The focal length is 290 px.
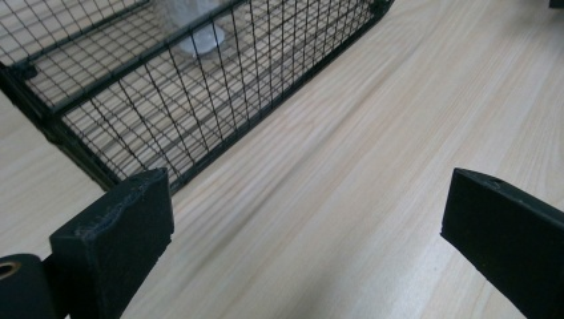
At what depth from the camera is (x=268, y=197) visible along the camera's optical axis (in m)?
0.203

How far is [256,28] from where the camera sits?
0.301 meters

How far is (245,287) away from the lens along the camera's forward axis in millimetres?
172

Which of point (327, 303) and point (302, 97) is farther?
point (302, 97)

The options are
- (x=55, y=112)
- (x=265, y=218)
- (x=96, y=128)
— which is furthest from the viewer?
(x=96, y=128)

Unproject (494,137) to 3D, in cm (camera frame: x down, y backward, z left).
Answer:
(-1.8, -23.2, -17.2)

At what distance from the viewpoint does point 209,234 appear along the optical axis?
0.620 ft

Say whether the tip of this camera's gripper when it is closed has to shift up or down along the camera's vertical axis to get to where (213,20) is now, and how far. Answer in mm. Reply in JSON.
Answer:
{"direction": "up", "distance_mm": 75}

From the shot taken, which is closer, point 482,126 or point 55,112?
point 55,112

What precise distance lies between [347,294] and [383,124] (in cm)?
13.6

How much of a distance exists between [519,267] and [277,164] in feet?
0.533

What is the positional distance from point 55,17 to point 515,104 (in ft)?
1.508

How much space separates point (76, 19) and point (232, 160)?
250 mm

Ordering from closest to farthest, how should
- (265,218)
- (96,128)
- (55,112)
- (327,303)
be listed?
1. (55,112)
2. (327,303)
3. (265,218)
4. (96,128)

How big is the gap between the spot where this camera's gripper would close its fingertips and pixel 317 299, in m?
0.094

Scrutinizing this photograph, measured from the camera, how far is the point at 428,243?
0.612ft

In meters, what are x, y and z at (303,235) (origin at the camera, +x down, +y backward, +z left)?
(0.050, -0.189, -0.014)

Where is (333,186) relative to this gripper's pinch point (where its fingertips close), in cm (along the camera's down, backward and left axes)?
(1.2, -9.5, -2.7)

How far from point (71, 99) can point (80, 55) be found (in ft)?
0.714

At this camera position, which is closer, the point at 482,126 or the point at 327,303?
the point at 327,303

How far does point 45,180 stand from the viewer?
0.208m

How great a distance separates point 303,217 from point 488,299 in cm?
11.9

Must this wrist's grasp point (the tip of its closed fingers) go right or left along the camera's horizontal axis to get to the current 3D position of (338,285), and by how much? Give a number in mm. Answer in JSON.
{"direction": "right", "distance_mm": 24}

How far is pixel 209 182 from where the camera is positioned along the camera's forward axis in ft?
0.686

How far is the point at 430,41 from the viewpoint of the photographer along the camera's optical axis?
295 millimetres

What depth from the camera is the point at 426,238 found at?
188 mm

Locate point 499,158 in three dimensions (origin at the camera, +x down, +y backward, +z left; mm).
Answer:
(-1, -221, -168)
